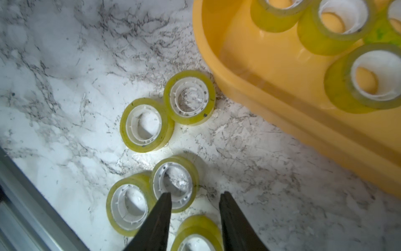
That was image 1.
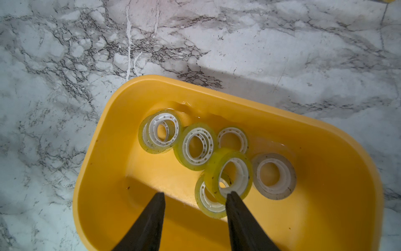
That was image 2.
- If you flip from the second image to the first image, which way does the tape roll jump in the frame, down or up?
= up
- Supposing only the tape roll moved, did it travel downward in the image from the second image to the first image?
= no
